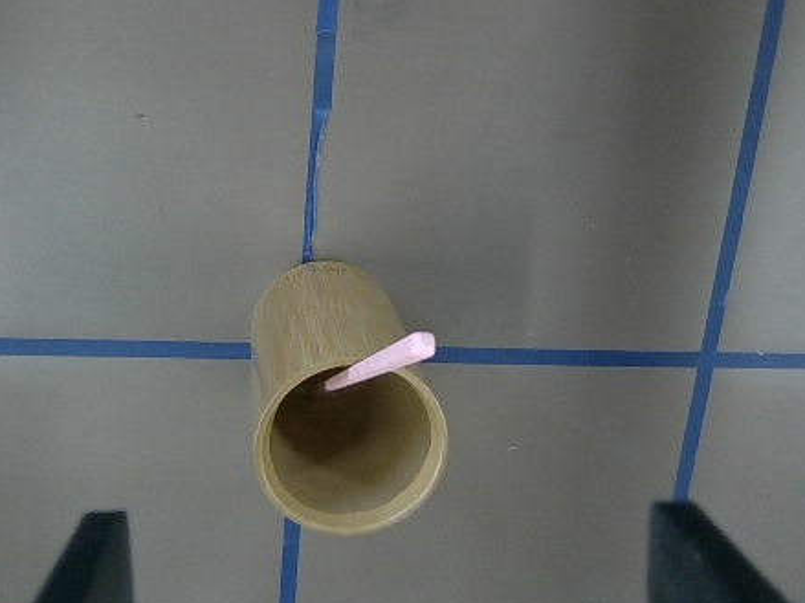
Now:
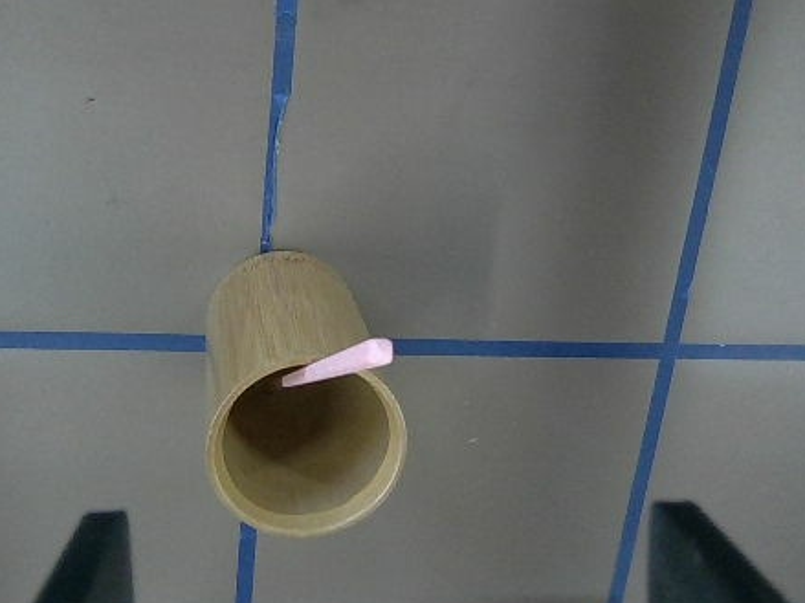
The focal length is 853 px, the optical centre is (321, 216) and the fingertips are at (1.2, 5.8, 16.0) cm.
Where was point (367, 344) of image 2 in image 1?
[410, 338]
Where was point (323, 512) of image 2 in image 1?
[367, 511]
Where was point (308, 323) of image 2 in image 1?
[351, 327]
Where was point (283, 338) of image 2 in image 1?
[326, 340]
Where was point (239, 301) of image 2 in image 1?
[283, 308]
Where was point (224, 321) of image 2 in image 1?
[269, 327]
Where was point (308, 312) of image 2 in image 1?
[350, 317]
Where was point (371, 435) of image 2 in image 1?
[413, 437]
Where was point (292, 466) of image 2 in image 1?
[336, 468]
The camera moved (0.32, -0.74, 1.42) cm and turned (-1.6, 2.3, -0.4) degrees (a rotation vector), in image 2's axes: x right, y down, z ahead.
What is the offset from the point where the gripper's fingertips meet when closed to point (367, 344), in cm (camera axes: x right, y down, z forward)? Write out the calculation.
In image 1: (410, 338)
Lens distortion: small
Without the rotation = (410, 338) rotated by (1.6, -2.3, 0.4) degrees = (374, 314)
Parallax in y = 314 - 344 = -30 px
Pixels from centre = 314 - 216 = 98 px
Depth = (focal length * move down - pixels from centre * move ahead) / parallax = (853 * (-0.74) - 98 * 1.42) / (-30) = (-631.22 - 139.16) / (-30) = -770.38 / (-30) = 25.7 cm
Right of the camera = (x - centre x) * depth / focal length = (367 - 321) * 25.7 / 853 = 1.4 cm
Down from the camera = (y - centre y) * depth / focal length = (344 - 216) * 25.7 / 853 = 3.9 cm
Offset = (right, down, depth) - fingertips = (1.4, 3.9, 25.7) - (1.2, 5.8, 16.0) = (0.2, -1.9, 9.7) cm
Between the fingers? no
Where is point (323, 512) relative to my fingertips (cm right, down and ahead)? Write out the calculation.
In image 1: (367, 511)
Lens distortion: small
Without the rotation = (367, 511) rotated by (1.6, -2.3, 0.4) degrees = (330, 484)
Parallax in y = 484 - 512 = -28 px
Pixels from centre = 484 - 216 = 268 px
Depth = (focal length * move down - pixels from centre * move ahead) / parallax = (853 * (-0.74) - 268 * 1.42) / (-28) = (-631.22 - 380.56) / (-28) = -1011.78 / (-28) = 36.1 cm
Right of the camera = (x - centre x) * depth / focal length = (323 - 321) * 36.1 / 853 = 0.1 cm
Down from the camera = (y - centre y) * depth / focal length = (512 - 216) * 36.1 / 853 = 12.5 cm
Offset = (right, down, depth) - fingertips = (0.1, 12.5, 36.1) - (1.2, 5.8, 16.0) = (-1.1, 6.7, 20.1) cm
Between the fingers? no
